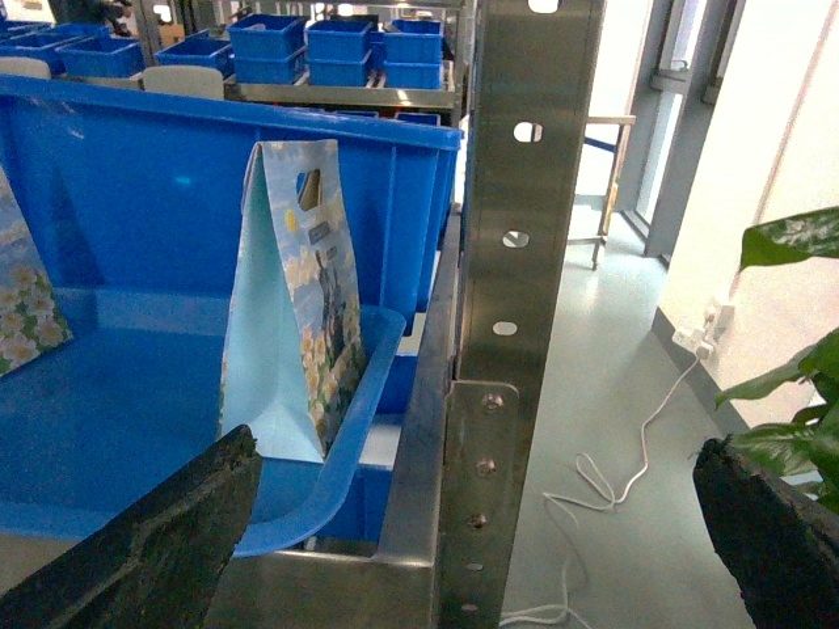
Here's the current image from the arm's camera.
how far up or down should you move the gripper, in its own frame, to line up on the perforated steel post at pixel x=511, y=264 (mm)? Move the gripper 32 mm down.
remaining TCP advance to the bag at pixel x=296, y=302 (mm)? Roughly 136 mm ahead of the tips.
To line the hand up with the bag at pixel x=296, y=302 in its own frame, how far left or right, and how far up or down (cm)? It's 7.3 cm to the left and 4.0 cm down in the gripper's frame.
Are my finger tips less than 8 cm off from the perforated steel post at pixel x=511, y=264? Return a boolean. False
